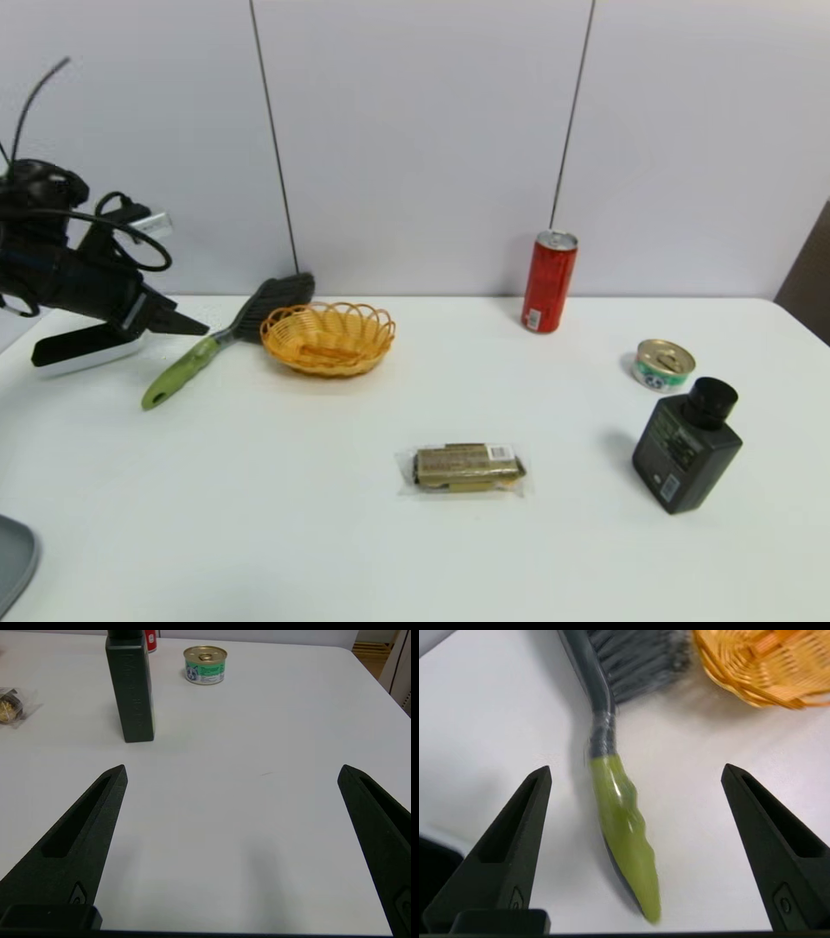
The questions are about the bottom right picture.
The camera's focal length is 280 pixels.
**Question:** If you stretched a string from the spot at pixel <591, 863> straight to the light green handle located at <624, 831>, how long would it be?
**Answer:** 4.3 centimetres

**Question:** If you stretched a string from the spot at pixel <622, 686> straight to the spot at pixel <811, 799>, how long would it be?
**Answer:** 16.3 centimetres

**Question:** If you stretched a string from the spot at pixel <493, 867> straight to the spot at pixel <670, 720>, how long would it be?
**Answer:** 17.0 centimetres

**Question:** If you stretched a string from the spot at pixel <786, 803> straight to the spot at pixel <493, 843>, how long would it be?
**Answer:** 20.4 centimetres

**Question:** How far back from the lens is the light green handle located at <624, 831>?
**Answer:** 17.6 centimetres

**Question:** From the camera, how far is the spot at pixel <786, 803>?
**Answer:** 20.7 centimetres

